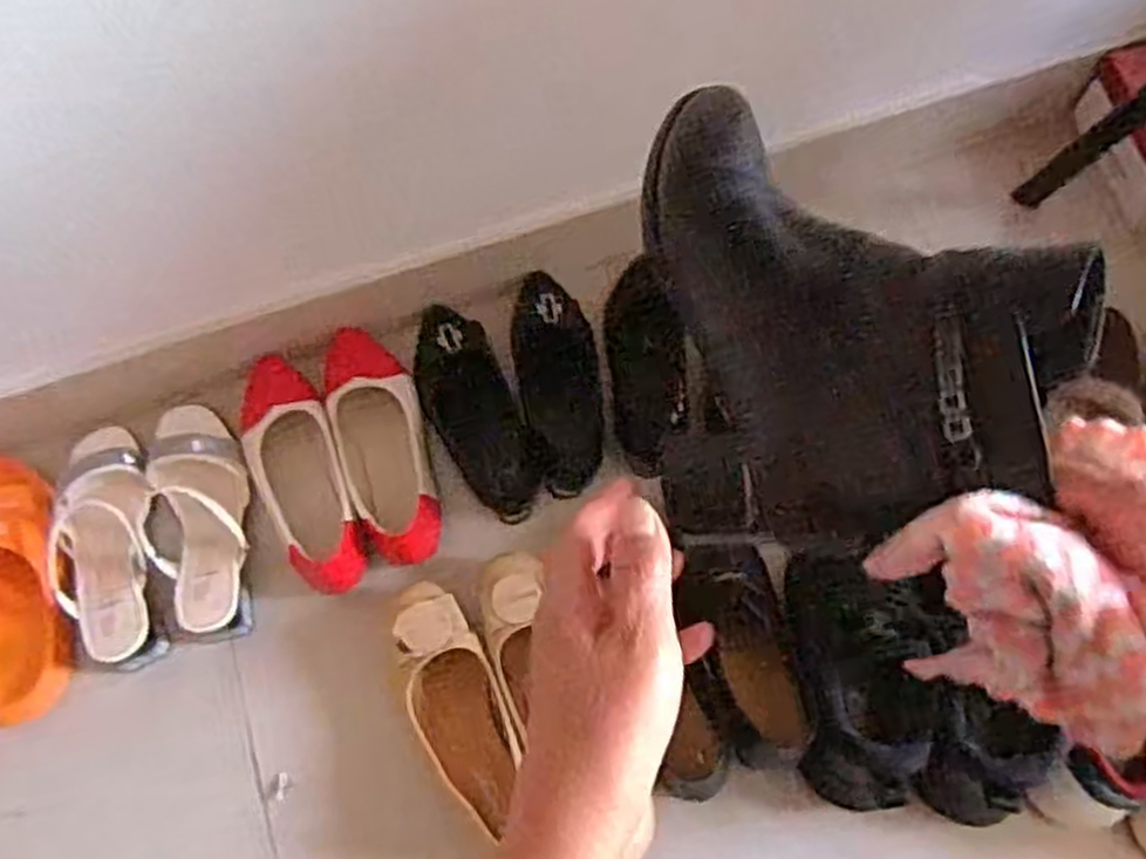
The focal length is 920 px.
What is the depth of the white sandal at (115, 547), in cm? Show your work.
Edges: (88, 433), (115, 668)
Physical span across the line of sight ≈ 21.7 cm
Span in the image = √((115 − 88)² + (668 − 433)²) = 237 px
Distance = focal length × physical span / span in the image = 920 × 21.7 / 237 = 84.2 cm
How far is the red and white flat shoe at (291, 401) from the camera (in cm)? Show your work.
Edges: (261, 357), (333, 594)
Physical span across the line of sight ≈ 23.4 cm
Span in the image = √((333 − 261)² + (594 − 357)²) = 248 px
Distance = focal length × physical span / span in the image = 920 × 23.4 / 248 = 86.8 cm
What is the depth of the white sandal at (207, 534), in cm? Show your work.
Edges: (191, 404), (211, 634)
Physical span across the line of sight ≈ 21.5 cm
Span in the image = √((211 − 191)² + (634 − 404)²) = 231 px
Distance = focal length × physical span / span in the image = 920 × 21.5 / 231 = 85.6 cm
